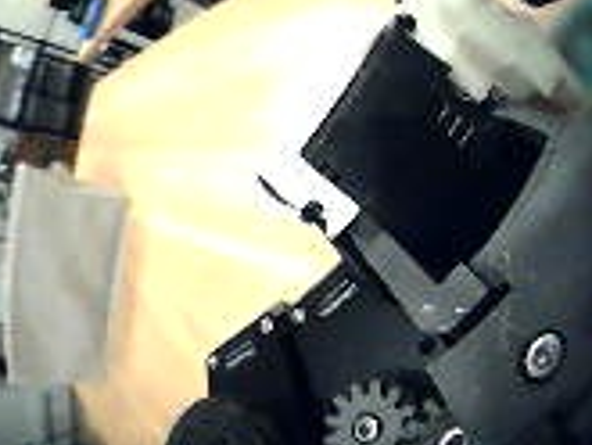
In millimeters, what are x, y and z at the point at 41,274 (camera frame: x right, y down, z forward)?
(-306, 95, 256)

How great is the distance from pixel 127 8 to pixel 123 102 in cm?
17.6

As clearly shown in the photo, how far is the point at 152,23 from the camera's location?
5.034 ft

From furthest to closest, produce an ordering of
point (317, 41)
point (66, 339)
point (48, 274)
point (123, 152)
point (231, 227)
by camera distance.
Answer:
point (123, 152)
point (66, 339)
point (48, 274)
point (231, 227)
point (317, 41)

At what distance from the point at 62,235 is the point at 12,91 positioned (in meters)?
2.659

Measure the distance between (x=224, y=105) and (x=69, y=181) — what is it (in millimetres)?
296

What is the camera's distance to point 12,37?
1137 mm

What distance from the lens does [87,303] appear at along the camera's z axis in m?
0.321

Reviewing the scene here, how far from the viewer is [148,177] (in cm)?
32.3

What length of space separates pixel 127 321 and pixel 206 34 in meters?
0.405

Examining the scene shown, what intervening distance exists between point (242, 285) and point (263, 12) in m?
0.255

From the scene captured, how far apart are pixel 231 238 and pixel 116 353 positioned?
30.4 cm

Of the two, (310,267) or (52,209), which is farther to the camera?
(52,209)

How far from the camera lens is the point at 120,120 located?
1.303 ft

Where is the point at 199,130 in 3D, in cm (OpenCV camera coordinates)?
(-10.0, -9.5, 26.7)

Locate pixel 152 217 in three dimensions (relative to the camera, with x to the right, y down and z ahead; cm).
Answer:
(-17.4, 0.1, 31.3)

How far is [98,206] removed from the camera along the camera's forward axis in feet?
0.999

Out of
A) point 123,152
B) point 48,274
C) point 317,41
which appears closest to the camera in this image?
point 317,41

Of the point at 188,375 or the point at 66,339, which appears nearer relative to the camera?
the point at 188,375

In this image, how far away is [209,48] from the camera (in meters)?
0.259

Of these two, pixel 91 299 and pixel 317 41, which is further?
pixel 91 299

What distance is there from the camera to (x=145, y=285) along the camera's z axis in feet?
1.038

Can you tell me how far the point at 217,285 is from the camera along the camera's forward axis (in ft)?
0.811
